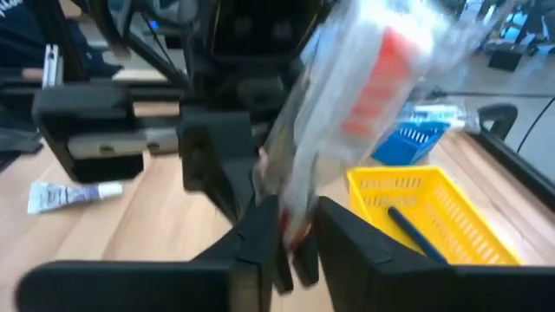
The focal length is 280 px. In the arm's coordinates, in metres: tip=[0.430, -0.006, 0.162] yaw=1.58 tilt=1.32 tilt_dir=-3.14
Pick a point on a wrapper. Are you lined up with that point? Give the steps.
Wrapper: at (348, 113)
Going straight down, the gripper lands at: (302, 205)
Offset right in the image ~ 0.009 m
Offset up in the image ~ -0.004 m
Image right, in the arm's axes = (cos(yaw), sin(yaw)) = (cos(1.58), sin(1.58)) = (-0.009, 1.000)
Image up, in the arm's axes = (-sin(yaw), cos(yaw)) = (-1.000, -0.009)
Move = offset right * image right + offset up * image up = 0.009 * (-0.009, 1.000) + (-0.004) * (-1.000, -0.009) = (0.004, 0.009) m
New position = tip + move = (0.430, -0.006) + (0.004, 0.009) = (0.434, 0.003) m
Length of the move = sqrt(0.004**2 + 0.009**2) = 0.010 m
Lined up (within 0.02 m)? 0.010 < 0.02, so yes
